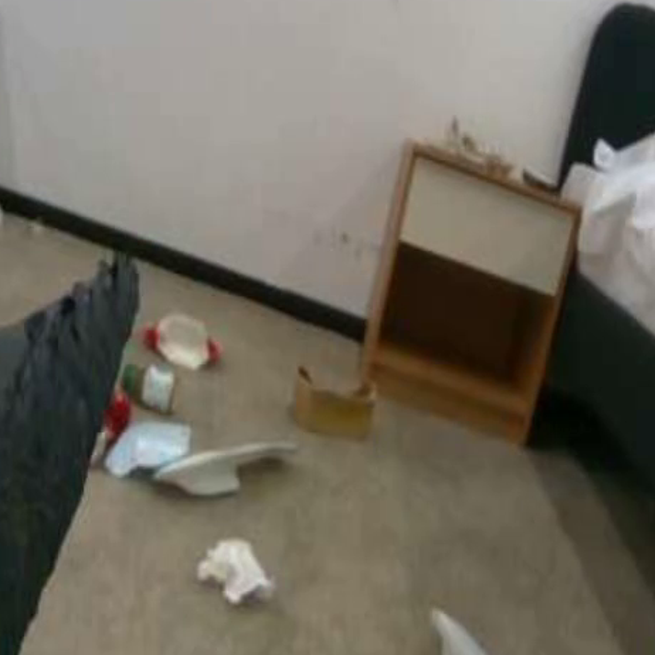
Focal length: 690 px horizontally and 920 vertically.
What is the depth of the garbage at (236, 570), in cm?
81.9
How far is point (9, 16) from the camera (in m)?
1.798
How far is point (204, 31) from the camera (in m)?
1.800
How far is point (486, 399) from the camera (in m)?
1.602
